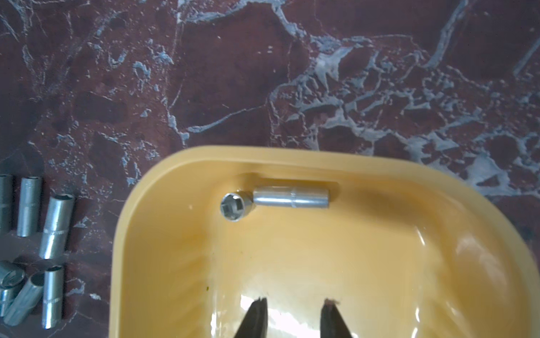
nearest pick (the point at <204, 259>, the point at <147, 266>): The point at <147, 266>
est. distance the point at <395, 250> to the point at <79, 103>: 257 millimetres
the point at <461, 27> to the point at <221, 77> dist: 147 millimetres
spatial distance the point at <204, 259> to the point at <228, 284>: 23 millimetres
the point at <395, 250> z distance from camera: 135 millimetres
